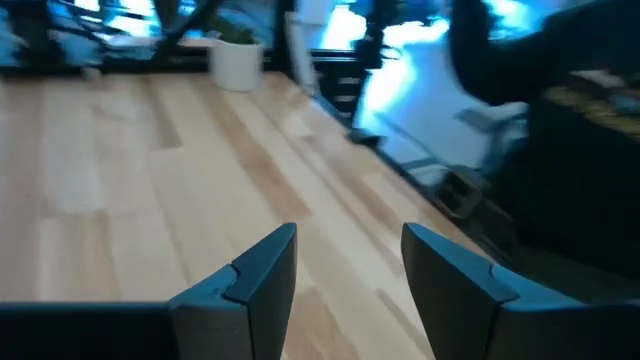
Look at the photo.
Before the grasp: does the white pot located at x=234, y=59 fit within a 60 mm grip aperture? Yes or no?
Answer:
No
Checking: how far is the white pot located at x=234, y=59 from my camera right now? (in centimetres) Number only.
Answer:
51.0
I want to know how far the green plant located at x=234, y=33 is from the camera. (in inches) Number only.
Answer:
20.1
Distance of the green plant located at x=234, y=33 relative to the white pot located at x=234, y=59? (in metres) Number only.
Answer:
0.042
